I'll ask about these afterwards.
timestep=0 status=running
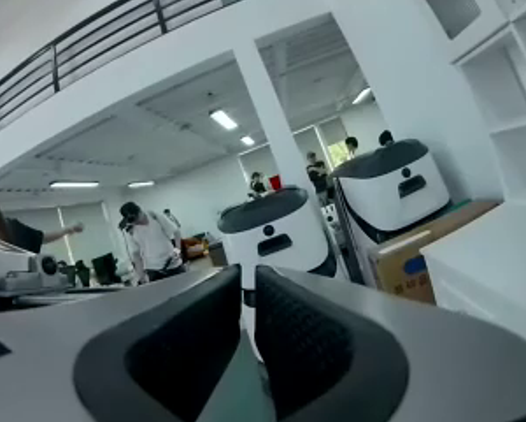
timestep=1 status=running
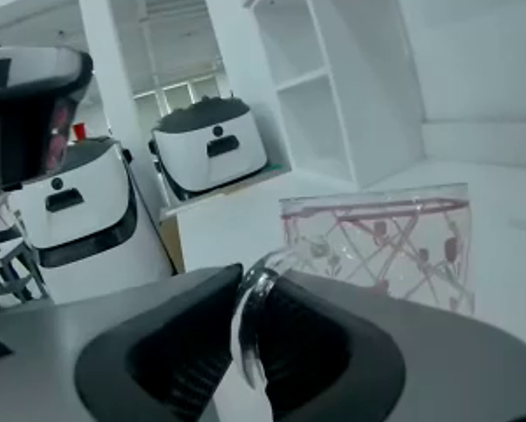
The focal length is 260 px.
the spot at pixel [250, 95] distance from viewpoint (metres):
1.57
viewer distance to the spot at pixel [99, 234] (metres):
1.07
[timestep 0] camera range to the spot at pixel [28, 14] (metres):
2.29
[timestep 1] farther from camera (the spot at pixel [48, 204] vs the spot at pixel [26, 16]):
spot at pixel [26, 16]
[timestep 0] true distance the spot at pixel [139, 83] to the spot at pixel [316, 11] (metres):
1.79
